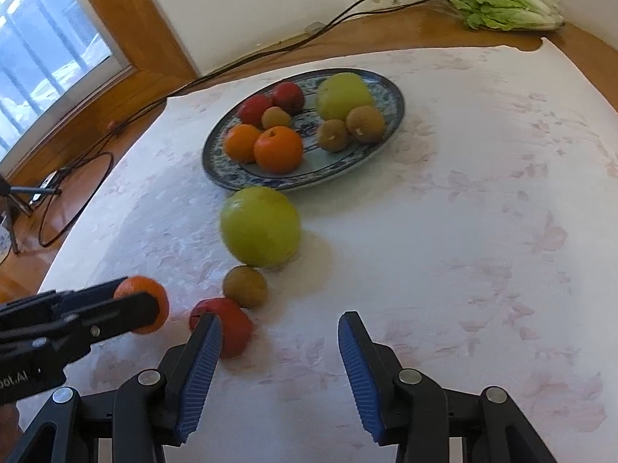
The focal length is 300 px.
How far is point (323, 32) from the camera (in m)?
0.395
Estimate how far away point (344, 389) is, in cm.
12.5
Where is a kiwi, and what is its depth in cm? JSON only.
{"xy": [364, 120], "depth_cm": 18.5}
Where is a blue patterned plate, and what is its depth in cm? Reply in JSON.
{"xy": [320, 165], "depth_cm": 21.0}
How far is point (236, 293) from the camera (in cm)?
15.6
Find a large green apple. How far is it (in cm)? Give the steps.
Location: (260, 223)
Edges: (260, 186), (260, 267)
Size in pixels = 267 - 186 = 81 px
Physical size ≈ 4.4 cm
Depth = focal length · physical size / size in pixels = 300 · 4.4 / 81 = 16.3 cm
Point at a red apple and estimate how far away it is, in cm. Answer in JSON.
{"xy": [287, 96], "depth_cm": 24.9}
